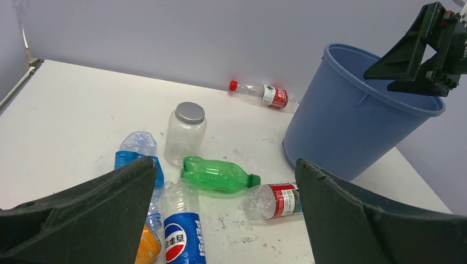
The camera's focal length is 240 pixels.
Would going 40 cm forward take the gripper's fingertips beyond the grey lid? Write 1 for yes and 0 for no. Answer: 1
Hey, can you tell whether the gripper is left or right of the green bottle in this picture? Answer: right
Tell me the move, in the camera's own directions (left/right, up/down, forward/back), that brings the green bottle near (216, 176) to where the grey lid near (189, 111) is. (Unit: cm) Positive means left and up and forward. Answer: 4.9, 12.1, -1.6
